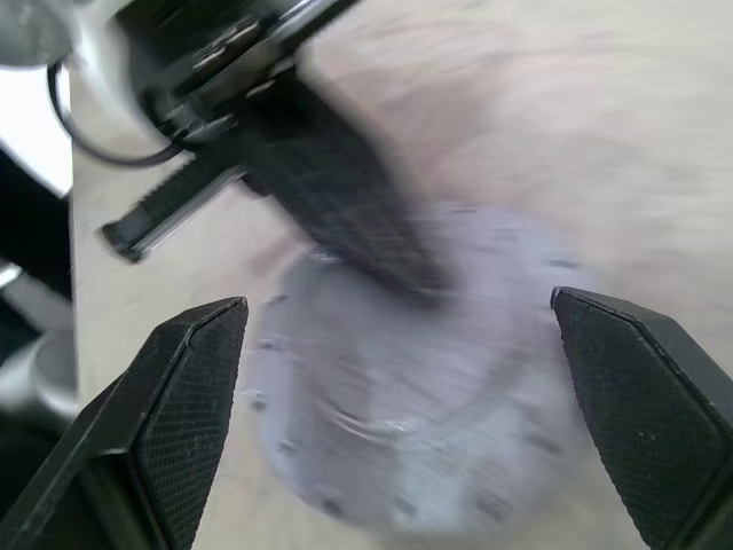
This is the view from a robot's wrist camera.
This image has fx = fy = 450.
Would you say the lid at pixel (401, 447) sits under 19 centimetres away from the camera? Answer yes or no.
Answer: Yes.
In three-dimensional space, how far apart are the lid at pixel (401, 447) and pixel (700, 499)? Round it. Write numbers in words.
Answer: Six centimetres.
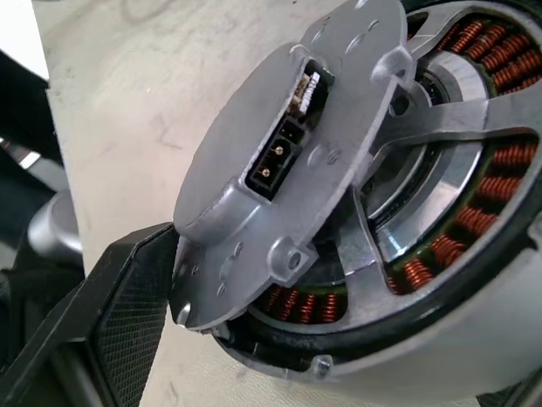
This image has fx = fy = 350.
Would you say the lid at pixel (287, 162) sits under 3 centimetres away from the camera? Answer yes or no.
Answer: No.
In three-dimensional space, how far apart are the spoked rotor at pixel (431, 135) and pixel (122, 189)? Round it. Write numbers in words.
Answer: Twelve centimetres.
